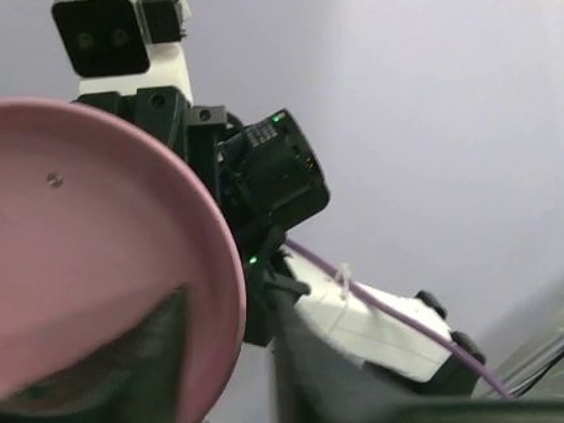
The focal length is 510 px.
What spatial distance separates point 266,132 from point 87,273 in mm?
187

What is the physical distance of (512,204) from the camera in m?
0.836

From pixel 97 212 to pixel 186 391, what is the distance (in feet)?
0.201

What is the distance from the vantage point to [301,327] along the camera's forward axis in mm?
112

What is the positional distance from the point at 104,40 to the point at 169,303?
171 mm

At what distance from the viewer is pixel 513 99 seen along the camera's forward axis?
2.608 feet

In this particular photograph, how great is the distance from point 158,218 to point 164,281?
0.066 ft

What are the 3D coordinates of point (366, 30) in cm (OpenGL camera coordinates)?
(12.2, 26.2, -76.3)

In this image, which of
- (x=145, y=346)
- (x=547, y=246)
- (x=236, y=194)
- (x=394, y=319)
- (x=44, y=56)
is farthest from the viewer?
(x=547, y=246)

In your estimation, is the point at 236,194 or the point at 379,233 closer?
the point at 236,194

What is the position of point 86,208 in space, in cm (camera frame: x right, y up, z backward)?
(-5.9, 0.1, -15.1)

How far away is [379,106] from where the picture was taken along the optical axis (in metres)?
0.790

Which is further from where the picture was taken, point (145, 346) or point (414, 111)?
point (414, 111)

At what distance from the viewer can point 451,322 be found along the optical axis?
0.884m

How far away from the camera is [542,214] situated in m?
0.841

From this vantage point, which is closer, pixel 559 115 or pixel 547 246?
pixel 559 115

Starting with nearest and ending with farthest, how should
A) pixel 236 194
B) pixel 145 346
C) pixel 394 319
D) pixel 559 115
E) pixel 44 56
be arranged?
1. pixel 145 346
2. pixel 236 194
3. pixel 394 319
4. pixel 44 56
5. pixel 559 115

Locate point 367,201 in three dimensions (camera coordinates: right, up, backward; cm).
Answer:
(13.6, 1.6, -82.5)

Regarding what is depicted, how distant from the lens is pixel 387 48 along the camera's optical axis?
77.1 centimetres

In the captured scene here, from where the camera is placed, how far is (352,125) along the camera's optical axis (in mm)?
796

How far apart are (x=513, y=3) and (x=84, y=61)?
0.702 meters

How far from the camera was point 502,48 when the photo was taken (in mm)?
777

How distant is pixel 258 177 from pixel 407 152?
1.769 feet
